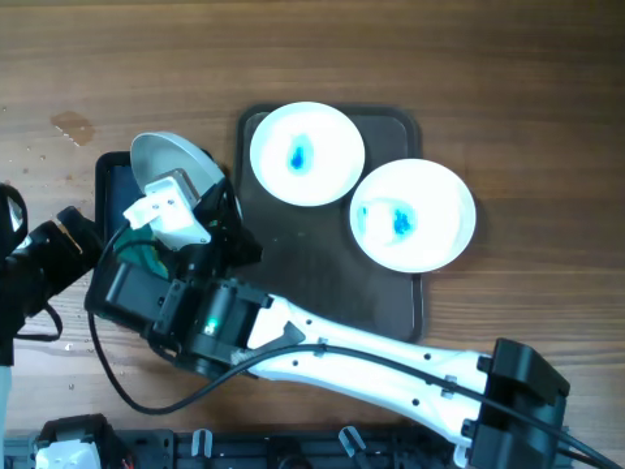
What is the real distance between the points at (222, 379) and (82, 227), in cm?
23.4
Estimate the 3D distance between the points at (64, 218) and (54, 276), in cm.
6.6
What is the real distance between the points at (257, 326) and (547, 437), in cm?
23.6
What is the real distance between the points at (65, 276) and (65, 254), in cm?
2.3
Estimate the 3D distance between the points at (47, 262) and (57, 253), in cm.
1.6
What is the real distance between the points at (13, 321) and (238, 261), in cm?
23.8
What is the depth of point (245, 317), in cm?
48.8
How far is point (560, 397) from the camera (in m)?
0.462
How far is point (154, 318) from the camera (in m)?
0.521
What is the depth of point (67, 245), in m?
0.604
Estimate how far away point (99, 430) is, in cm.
69.6
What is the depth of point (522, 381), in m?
0.413
